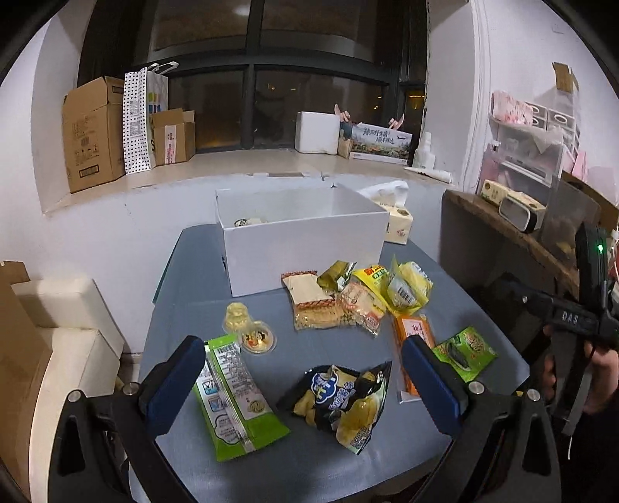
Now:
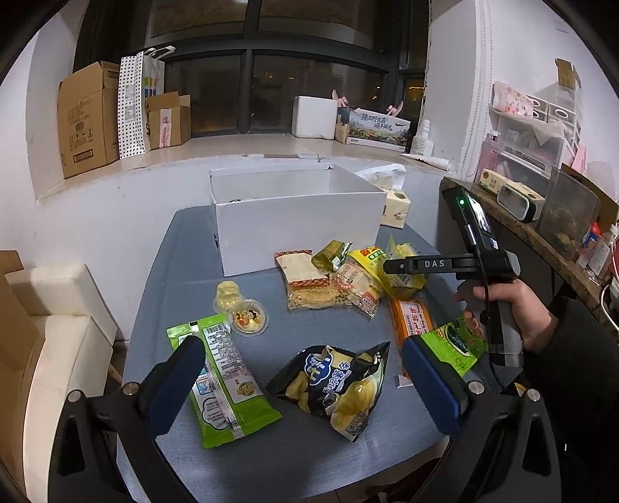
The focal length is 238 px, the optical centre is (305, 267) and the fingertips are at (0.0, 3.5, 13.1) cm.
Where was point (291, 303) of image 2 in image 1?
[297, 323]
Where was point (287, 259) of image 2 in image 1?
[293, 280]
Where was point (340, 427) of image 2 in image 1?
[345, 441]
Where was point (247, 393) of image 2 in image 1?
[257, 410]
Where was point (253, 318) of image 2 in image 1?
[261, 339]
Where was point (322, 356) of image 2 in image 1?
[328, 376]
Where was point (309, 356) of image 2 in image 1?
[316, 375]
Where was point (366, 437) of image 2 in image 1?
[369, 450]
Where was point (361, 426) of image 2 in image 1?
[364, 440]
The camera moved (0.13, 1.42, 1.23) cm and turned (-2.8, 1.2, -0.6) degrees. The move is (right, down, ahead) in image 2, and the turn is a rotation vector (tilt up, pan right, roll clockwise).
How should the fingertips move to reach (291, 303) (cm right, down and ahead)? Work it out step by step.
In image 1: (297, 323)
Lens distortion: small
Without the rotation = (297, 323) rotated by (2.8, -1.2, 0.6) degrees = (292, 311)
Shift in y = 311 - 303 = 8 px, too small to triangulate
Depth by eye ≈ 30.6 cm
Right of the camera = (x - centre x) · depth / focal length = (291 - 305) · 30.6 / 238 = -1.8 cm
Down from the camera = (y - centre y) · depth / focal length = (303 - 267) · 30.6 / 238 = 4.6 cm
From the fingertips = (right, down, depth) - fingertips = (-1.8, 4.6, 30.6) - (0.0, 3.5, 13.1) = (-1.8, 1.1, 17.5) cm
Is that point where the fingertips would close? no
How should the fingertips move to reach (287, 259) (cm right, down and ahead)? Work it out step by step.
In image 1: (293, 280)
Lens distortion: small
Without the rotation = (293, 280) rotated by (2.8, -1.2, 0.6) degrees = (288, 268)
Shift in y = 268 - 259 = 9 px, too small to triangulate
Depth by eye ≈ 34.8 cm
Right of the camera = (x - centre x) · depth / focal length = (287 - 305) · 34.8 / 238 = -2.6 cm
Down from the camera = (y - centre y) · depth / focal length = (259 - 267) · 34.8 / 238 = -1.2 cm
From the fingertips = (right, down, depth) - fingertips = (-2.6, -1.2, 34.8) - (0.0, 3.5, 13.1) = (-2.6, -4.7, 21.7) cm
Is that point where the fingertips would close? no
